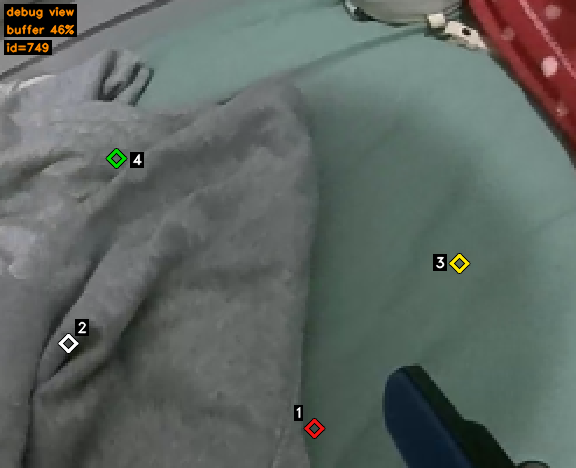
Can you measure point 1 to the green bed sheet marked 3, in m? 0.097 m.
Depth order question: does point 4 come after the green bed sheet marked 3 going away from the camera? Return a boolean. True
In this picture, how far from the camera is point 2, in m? 0.204 m.
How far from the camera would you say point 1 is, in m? 0.184 m.
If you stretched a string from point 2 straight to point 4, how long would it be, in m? 0.128 m.
